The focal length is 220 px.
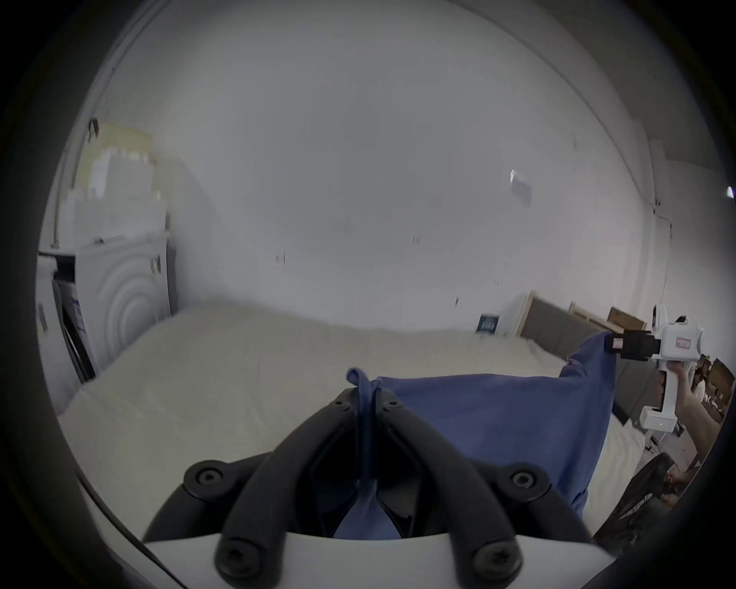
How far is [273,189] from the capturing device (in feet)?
2.893

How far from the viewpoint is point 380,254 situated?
106.5 cm

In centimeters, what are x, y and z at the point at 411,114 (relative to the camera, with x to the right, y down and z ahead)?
(22.3, -94.1, 86.0)

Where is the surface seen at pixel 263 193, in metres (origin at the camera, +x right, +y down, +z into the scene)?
(-0.497, -0.480, 0.879)

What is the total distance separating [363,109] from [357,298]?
3.219ft

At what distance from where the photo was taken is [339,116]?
2.685 feet

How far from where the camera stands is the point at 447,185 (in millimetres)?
1014

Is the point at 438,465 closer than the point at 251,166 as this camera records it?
Yes

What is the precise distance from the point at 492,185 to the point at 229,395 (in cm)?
154.3

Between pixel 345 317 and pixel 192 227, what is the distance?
0.954 m

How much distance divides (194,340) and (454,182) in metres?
1.388

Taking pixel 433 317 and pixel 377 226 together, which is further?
pixel 433 317

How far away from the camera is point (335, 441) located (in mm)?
68

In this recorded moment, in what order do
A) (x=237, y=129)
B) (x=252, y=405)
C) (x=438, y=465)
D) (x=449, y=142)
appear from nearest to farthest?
(x=438, y=465) → (x=252, y=405) → (x=237, y=129) → (x=449, y=142)

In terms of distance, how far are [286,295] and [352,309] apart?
34.2 cm

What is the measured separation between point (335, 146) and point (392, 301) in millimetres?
843

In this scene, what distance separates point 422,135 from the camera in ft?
2.983

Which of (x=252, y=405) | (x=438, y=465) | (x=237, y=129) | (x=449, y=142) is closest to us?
(x=438, y=465)

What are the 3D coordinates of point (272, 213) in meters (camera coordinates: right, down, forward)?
(-0.451, -0.385, 0.917)

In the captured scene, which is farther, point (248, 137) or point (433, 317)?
point (433, 317)

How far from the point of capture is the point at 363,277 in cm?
108.3

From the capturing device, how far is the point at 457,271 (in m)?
1.169

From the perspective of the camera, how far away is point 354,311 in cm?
112.8
